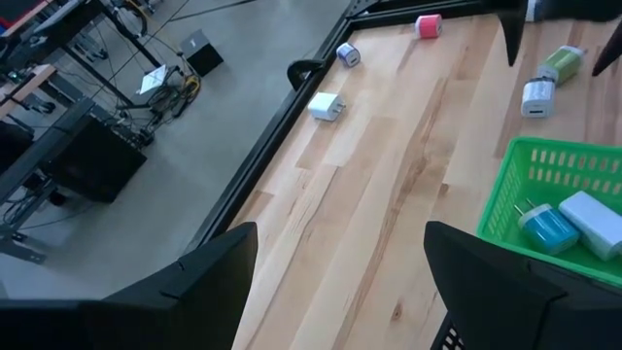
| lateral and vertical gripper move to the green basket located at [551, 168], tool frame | 21 cm to the right; 4 cm down |
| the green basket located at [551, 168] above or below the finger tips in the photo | above |
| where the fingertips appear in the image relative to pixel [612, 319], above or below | above |
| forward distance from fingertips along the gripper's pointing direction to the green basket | 19 cm |
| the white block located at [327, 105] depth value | 50 cm |
